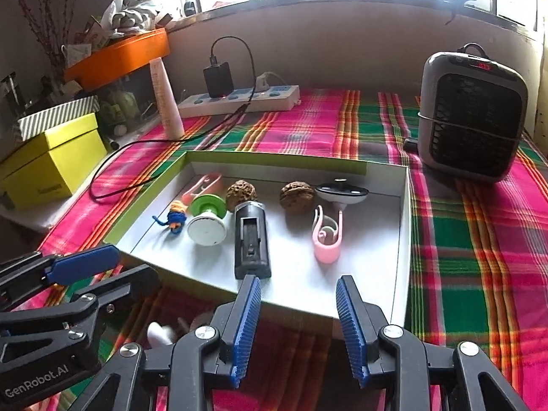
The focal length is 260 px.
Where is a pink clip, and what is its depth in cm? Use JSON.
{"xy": [327, 232], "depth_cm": 20.1}
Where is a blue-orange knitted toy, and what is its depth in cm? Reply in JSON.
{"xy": [176, 218], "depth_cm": 22.7}
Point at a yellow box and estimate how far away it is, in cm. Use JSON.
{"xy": [75, 152], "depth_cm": 34.0}
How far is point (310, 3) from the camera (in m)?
0.410
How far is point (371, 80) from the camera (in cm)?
49.2
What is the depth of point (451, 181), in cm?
24.6
